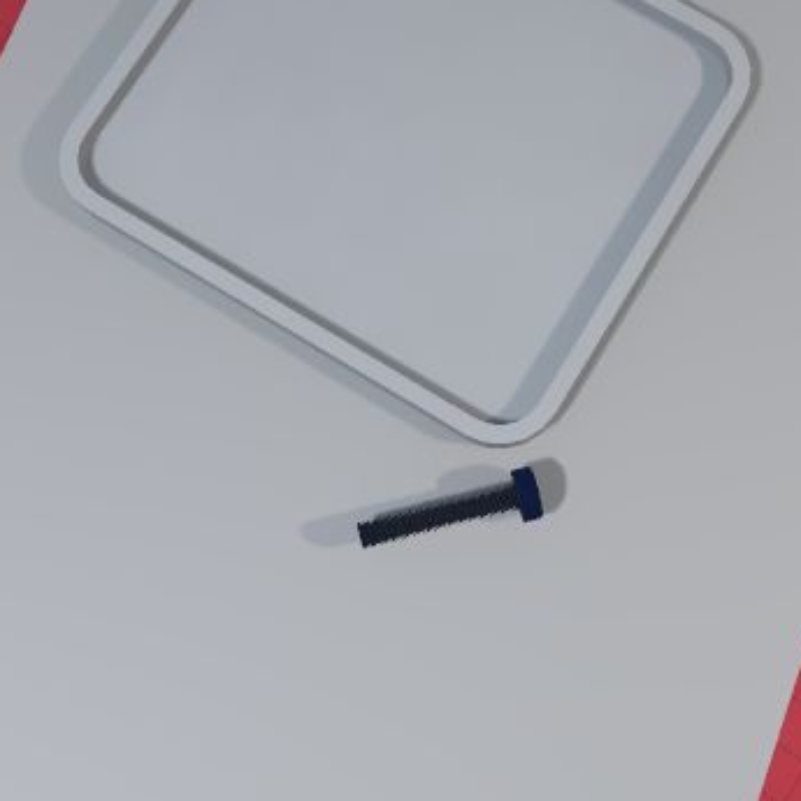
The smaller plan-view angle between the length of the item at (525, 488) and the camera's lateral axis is 13°.
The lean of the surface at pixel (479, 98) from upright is 90°.
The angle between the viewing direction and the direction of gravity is 13°.
